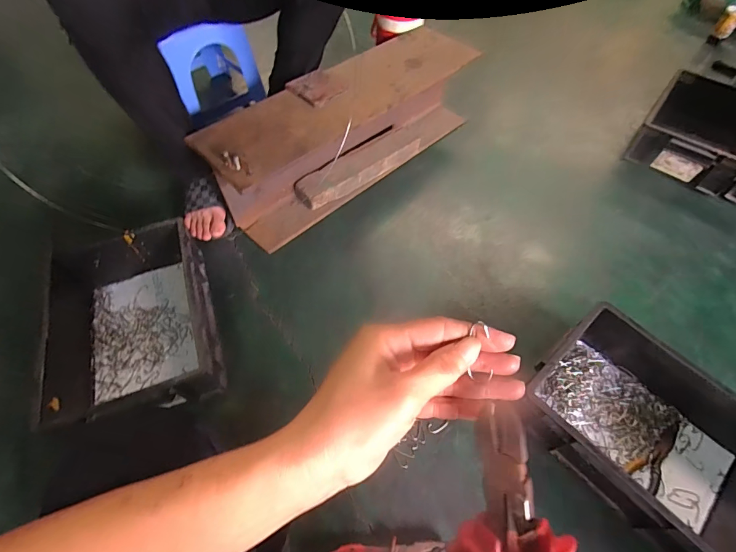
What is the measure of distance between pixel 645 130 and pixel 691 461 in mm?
792

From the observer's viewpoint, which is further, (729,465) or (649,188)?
(649,188)

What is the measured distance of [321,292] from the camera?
0.747 meters

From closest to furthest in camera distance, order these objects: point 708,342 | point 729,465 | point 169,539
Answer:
point 169,539 → point 729,465 → point 708,342

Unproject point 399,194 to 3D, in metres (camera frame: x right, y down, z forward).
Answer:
(0.083, -0.214, 1.010)

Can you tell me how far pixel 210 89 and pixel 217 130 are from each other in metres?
0.613

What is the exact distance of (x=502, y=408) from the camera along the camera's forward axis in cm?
21.0

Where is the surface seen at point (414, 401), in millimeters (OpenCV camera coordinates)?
(24, 64, 195)

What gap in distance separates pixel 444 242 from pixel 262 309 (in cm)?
42.6

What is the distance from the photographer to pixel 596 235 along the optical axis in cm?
89.7

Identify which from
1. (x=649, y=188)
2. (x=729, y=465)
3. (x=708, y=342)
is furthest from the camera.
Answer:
(x=649, y=188)

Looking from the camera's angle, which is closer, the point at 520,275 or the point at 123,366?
the point at 123,366

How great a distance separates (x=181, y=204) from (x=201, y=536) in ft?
2.817

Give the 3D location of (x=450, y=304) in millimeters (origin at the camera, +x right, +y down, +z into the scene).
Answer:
(173, 58, 800)

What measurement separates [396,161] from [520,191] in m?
0.329

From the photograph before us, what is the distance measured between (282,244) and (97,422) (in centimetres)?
48.3

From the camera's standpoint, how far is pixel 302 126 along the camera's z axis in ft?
2.585

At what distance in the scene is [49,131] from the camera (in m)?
1.042

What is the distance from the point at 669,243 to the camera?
927 mm

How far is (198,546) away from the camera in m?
0.185

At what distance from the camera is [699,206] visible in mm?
989

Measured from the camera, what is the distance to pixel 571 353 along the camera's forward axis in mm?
726

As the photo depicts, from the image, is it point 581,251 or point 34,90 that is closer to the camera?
point 581,251
